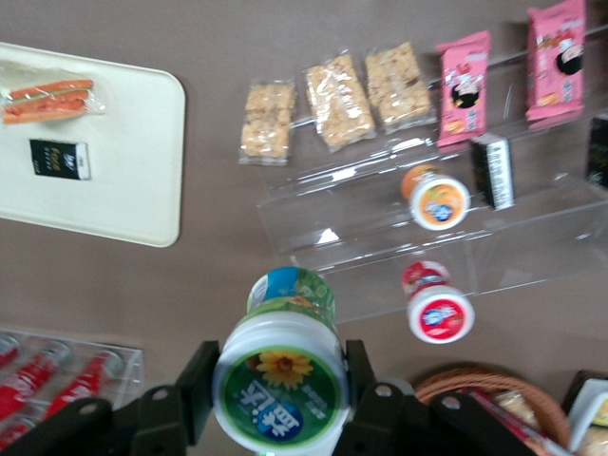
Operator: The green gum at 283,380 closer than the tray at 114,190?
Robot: yes
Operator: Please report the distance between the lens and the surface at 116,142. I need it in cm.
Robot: 54.4 cm
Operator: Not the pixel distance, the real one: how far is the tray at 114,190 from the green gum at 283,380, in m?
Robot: 0.537 m
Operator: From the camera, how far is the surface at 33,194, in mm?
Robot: 582 mm
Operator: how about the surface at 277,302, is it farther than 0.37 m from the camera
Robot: no
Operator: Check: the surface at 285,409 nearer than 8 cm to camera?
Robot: no
